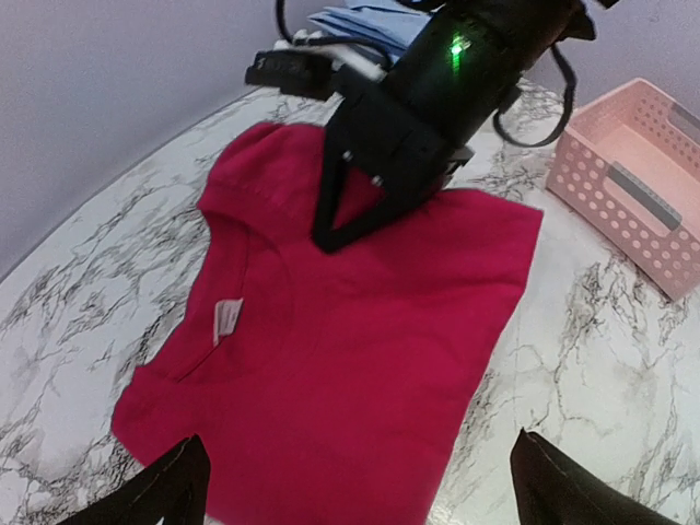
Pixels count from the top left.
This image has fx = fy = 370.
### how far away is point (318,243) from the camera in this shot
Tell me briefly.
The camera's distance to point (318,243) comes out to 9.2 in.

### Point (334,205) is how far from the camera? Answer in a sentence.
From the viewpoint of this photo, point (334,205) is 8.5 in away.

### Let me check the distance from point (465,468) to point (222,138). Tell me briefly.
The estimated distance from point (222,138) to point (465,468) is 16.9 in.

### Estimate the distance between the camera and point (172,147). Tell me briefly.
The camera is separated from point (172,147) by 16.3 in.

### which is nearer, point (198,504) or point (144,406)
Answer in a sentence.
Between point (198,504) and point (144,406), the one more in the foreground is point (198,504).

